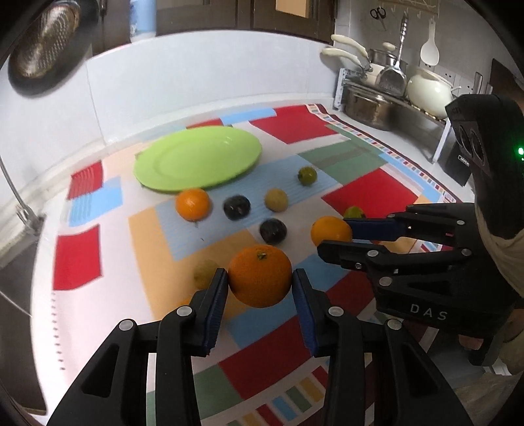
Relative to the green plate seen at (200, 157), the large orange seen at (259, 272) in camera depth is closer.
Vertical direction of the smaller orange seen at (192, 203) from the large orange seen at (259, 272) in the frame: up
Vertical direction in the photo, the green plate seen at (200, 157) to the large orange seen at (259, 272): down.
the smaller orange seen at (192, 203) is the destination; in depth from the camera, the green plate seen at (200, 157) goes closer
